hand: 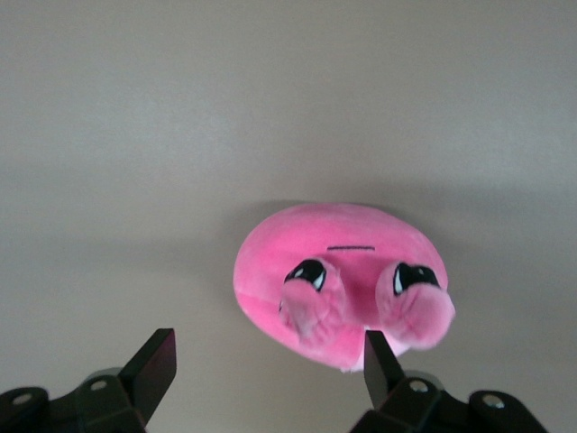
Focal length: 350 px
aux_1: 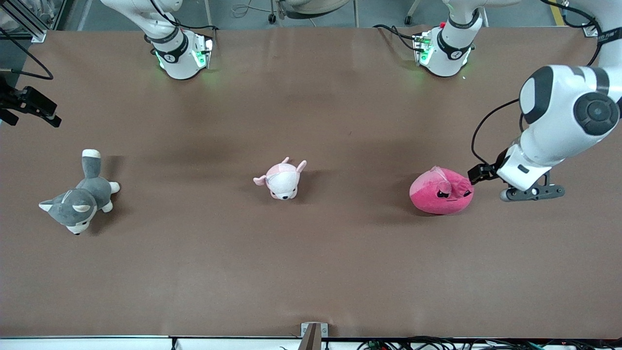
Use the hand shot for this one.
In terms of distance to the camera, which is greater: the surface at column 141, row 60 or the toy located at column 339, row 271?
The surface at column 141, row 60

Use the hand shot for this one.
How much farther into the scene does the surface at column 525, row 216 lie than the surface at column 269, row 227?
3.0 inches

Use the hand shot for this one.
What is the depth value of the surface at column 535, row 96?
14.0 inches

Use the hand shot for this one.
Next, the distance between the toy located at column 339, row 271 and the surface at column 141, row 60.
11.9 inches

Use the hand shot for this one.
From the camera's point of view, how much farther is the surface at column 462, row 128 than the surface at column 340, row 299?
5.9 inches

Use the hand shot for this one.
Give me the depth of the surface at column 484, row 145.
14.4 inches

